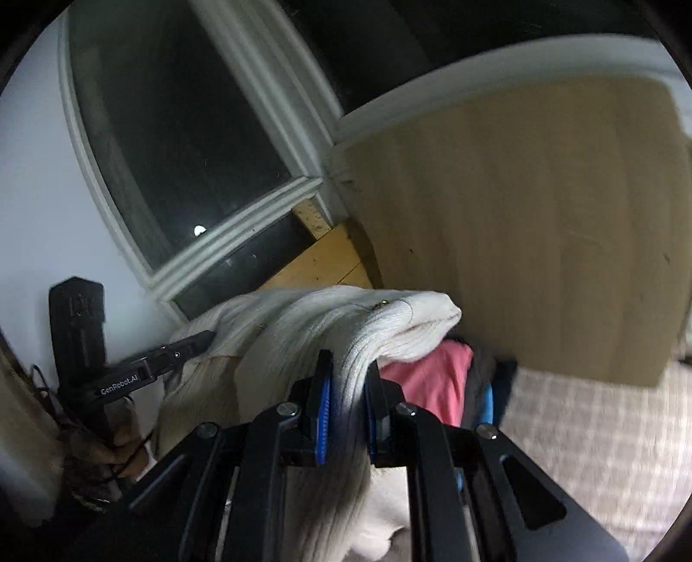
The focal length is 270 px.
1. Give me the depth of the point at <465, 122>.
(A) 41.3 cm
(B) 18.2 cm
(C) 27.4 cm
C
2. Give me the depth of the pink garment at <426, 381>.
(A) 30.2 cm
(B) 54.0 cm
A
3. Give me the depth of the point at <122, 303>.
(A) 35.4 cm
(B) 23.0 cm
A
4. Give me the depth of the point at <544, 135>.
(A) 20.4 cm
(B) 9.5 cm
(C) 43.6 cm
A
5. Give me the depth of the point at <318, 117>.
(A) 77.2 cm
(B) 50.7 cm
B
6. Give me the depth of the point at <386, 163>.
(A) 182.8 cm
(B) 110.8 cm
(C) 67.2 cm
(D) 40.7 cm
D
